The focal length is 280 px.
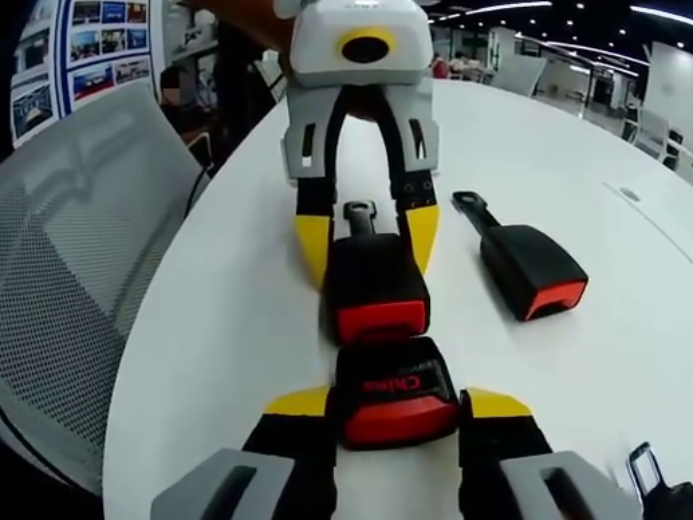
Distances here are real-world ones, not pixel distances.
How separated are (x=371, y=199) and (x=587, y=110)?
5.977 m

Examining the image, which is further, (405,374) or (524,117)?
(524,117)

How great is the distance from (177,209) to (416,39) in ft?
1.204

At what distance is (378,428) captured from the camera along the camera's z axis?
94 mm

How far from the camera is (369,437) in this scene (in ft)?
0.312

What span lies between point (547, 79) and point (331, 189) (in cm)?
649.5

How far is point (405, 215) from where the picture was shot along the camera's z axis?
0.170 metres

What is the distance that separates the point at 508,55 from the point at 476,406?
81.82 inches

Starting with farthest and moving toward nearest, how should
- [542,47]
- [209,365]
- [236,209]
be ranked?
1. [542,47]
2. [236,209]
3. [209,365]

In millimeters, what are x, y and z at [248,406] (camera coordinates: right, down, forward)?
(-54, 76, 129)

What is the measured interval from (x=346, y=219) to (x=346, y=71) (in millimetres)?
137

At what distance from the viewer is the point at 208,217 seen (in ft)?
0.942

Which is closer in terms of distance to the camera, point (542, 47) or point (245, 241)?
point (245, 241)

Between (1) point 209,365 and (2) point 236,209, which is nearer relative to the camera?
(1) point 209,365

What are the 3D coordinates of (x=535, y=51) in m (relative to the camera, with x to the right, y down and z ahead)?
(3.628, -4.386, 3.648)

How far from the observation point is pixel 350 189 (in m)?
0.295

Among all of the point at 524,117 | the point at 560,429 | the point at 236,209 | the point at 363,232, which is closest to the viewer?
the point at 560,429

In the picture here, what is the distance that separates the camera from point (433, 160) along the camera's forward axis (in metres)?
0.162

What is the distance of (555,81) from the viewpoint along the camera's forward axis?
366.2 cm

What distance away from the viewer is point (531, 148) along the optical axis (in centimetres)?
39.3

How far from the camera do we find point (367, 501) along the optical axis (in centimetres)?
8.8

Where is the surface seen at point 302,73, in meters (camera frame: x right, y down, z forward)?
(-0.026, -0.096, 0.124)

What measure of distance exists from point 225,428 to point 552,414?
6.66 inches
